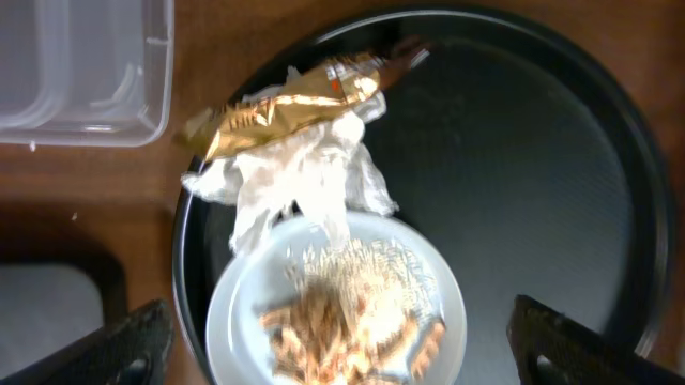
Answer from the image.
For this frame, decide whether the end effector is aligned with the gold-brown wrapper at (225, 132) to within 4.2 cm. Yes or no?
no

The black tray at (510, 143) — left of the gripper or not? Yes or no?
no

How far forward must the end effector still travel before its fingertips draw level with the gold-brown wrapper? Measure in cm. Reply in plain English.
About 11.8 cm.

